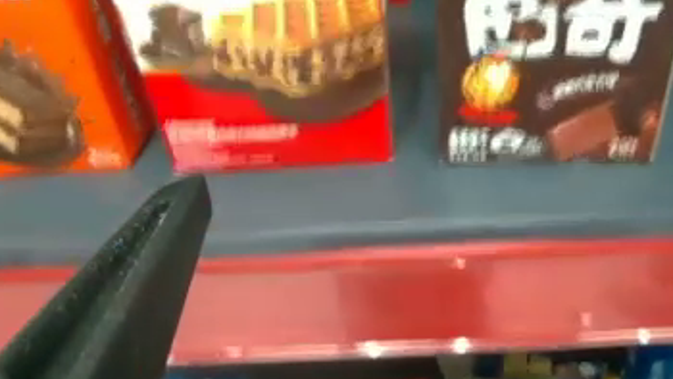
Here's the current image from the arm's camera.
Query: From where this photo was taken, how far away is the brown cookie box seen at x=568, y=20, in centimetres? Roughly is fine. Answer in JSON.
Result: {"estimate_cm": 23}
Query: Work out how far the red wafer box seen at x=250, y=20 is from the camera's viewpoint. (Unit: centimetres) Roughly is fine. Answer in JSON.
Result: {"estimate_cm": 24}
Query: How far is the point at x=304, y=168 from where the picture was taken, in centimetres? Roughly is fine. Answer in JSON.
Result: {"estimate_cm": 28}
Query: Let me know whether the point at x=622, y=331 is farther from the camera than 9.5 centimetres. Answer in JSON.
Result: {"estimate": true}
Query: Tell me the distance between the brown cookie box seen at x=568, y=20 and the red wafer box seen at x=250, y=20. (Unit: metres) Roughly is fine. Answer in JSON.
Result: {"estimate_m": 0.12}
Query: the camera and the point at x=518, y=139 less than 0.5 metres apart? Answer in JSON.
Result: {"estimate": true}
